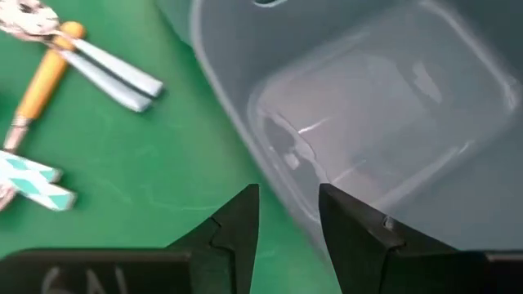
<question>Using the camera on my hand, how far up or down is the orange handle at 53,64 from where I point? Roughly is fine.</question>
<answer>Should be 45 millimetres up.</answer>
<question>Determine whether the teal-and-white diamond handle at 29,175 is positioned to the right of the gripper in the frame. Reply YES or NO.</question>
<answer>NO.</answer>
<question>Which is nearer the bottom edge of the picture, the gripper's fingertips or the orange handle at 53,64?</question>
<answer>The gripper's fingertips are nearer the bottom of the picture than the orange handle at 53,64.</answer>
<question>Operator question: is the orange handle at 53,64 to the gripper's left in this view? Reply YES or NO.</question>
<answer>YES.</answer>
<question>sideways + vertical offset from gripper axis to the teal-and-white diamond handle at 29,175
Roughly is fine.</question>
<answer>You'd move 188 millimetres left and 32 millimetres down.</answer>
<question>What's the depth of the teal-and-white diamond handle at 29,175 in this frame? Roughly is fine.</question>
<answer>198 millimetres.</answer>
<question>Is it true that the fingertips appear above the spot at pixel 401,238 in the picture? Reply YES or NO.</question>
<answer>YES.</answer>
